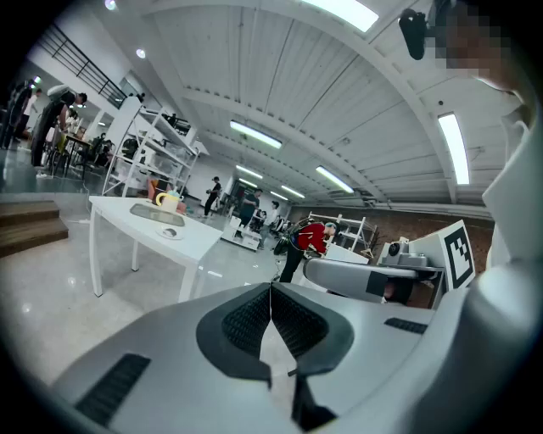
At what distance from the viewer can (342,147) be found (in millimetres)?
2205

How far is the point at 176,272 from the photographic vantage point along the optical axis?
1.306m

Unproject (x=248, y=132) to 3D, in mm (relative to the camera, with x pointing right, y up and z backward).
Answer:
(-468, 1841, -2443)

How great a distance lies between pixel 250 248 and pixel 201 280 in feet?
6.537

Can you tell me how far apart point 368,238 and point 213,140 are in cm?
590.8

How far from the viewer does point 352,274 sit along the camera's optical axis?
0.311ft

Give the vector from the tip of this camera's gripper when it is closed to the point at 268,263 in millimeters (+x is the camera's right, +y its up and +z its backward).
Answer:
(-43, -1019, -2839)

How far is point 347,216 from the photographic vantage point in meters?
4.048

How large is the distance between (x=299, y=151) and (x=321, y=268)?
3545 millimetres

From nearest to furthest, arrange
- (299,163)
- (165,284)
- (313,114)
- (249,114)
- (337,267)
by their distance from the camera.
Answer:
(337,267)
(165,284)
(313,114)
(249,114)
(299,163)

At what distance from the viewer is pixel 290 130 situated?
7.450 ft

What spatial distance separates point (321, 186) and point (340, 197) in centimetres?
84.8

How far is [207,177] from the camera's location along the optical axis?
4.919 m

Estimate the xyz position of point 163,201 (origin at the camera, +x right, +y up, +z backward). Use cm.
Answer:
(-84.5, 13.4, -84.5)

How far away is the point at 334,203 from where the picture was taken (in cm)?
470.0

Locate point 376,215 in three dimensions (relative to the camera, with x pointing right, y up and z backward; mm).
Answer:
(3120, 71, -3148)

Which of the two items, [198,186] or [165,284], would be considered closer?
[165,284]

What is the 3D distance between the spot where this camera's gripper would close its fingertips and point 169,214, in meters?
1.042

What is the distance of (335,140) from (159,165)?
3.625 meters

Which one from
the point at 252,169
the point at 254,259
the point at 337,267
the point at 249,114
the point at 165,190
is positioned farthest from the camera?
the point at 252,169

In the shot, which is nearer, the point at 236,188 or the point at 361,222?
the point at 361,222

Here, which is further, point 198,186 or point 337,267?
point 198,186

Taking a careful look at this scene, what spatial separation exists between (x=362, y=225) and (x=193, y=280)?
11.785 feet

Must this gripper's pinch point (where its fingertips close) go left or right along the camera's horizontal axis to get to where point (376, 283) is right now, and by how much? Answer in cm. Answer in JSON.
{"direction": "right", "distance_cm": 7.9}

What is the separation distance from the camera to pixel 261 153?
13.320ft

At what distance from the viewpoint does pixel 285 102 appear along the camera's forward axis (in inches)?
67.72

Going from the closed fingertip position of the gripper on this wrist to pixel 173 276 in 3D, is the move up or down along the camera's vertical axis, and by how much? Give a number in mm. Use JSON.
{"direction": "down", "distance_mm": 633}
